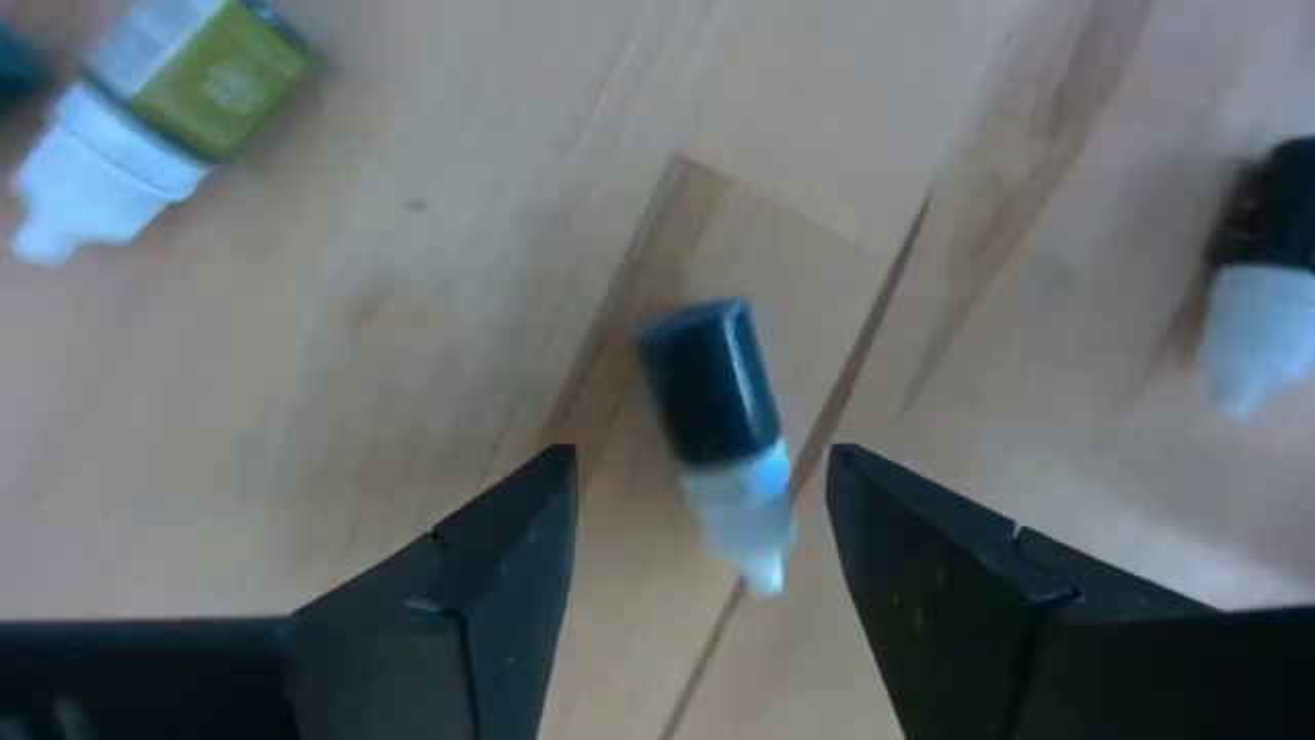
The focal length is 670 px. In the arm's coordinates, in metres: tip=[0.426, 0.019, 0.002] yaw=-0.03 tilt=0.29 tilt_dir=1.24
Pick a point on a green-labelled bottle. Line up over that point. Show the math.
Green-labelled bottle: at (163, 89)
Spot straight below the gripper: (720, 482)
Offset right in the picture ≈ -0.076 m
Offset up in the picture ≈ 0.057 m
Picture right, in the arm's axes = (cos(yaw), sin(yaw)) = (cos(-0.03), sin(-0.03)) = (1.000, -0.030)
Picture up, in the arm's axes = (-sin(yaw), cos(yaw)) = (0.030, 1.000)
Move = offset right × picture right + offset up × picture up = -0.076 × (1.000, -0.030) + 0.057 × (0.030, 1.000) = (-0.074, 0.059) m
Goal = tip + move = (0.426, 0.019) + (-0.074, 0.059) = (0.352, 0.078) m
Length of the move = √((-0.074)² + 0.059²) = 0.095 m
Lined up already (within 0.02 m)? 0.095 ≥ 0.02, so no
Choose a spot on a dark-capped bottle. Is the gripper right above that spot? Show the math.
Dark-capped bottle: at (720, 436)
Spot straight below the gripper: (720, 482)
Offset right in the picture ≈ -0.001 m
Offset up in the picture ≈ 0.009 m
Picture right, in the arm's axes = (cos(yaw), sin(yaw)) = (cos(-0.03), sin(-0.03)) = (1.000, -0.030)
Picture up, in the arm's axes = (-sin(yaw), cos(yaw)) = (0.030, 1.000)
Move = offset right × picture right + offset up × picture up = -0.001 × (1.000, -0.030) + 0.009 × (0.030, 1.000) = (-0.001, 0.009) m
Goal = tip + move = (0.426, 0.019) + (-0.001, 0.009) = (0.425, 0.028) m
Length of the move = √((-0.001)² + 0.009²) = 0.009 m
Lined up (within 0.02 m)? 0.009 < 0.02, so yes
